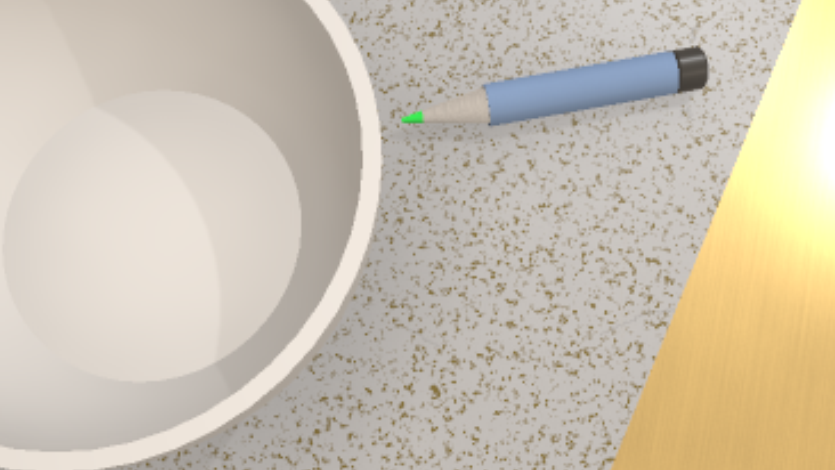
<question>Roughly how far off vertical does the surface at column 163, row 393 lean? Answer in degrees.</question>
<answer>40°.</answer>
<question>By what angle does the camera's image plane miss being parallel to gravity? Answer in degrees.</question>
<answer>73°.</answer>
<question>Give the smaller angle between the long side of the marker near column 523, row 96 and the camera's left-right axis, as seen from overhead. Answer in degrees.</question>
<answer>10°.</answer>
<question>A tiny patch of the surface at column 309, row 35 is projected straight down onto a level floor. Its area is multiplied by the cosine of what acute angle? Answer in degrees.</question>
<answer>79°.</answer>
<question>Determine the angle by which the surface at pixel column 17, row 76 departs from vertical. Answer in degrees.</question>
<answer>32°.</answer>
